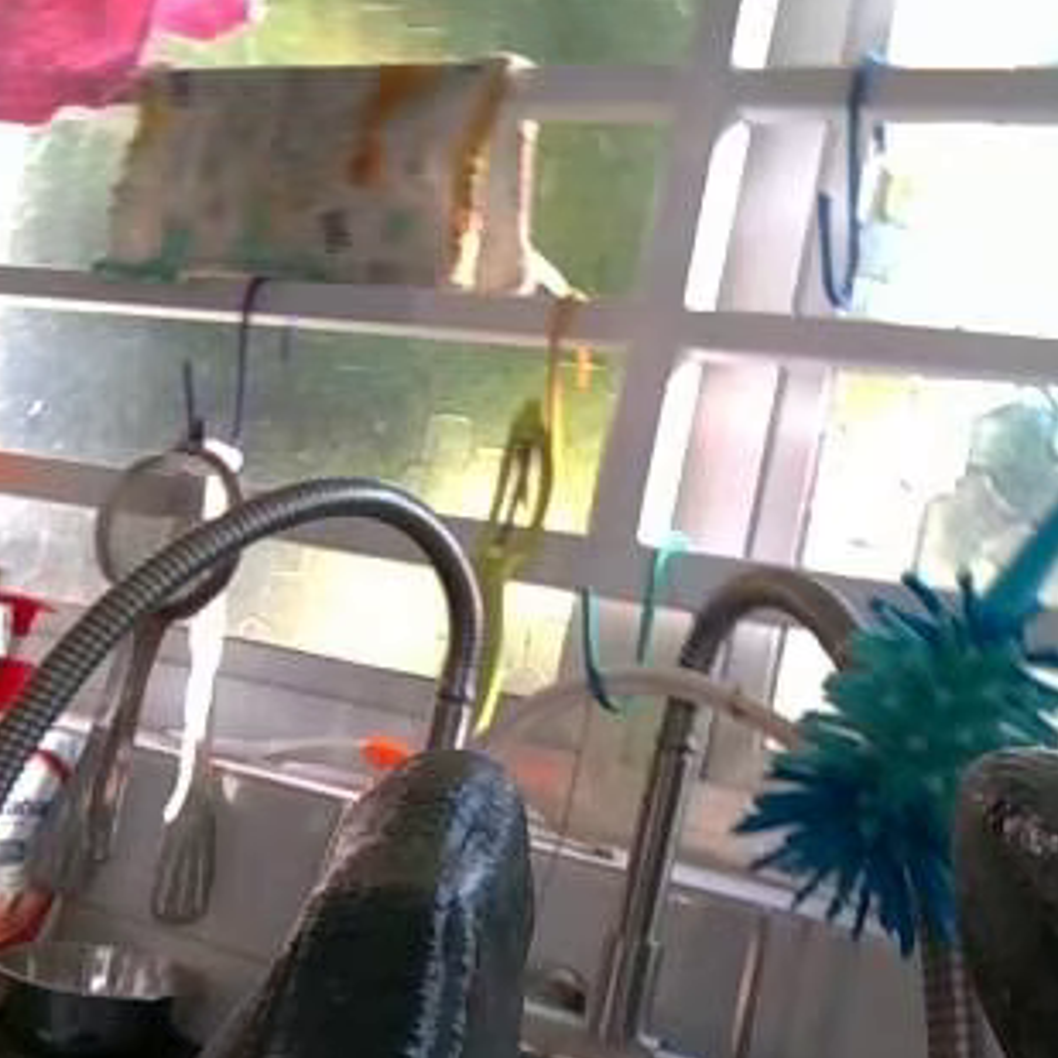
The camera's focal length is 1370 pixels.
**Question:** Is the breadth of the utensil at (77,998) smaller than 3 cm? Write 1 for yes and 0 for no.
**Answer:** 0

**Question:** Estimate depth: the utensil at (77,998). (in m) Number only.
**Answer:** 0.590

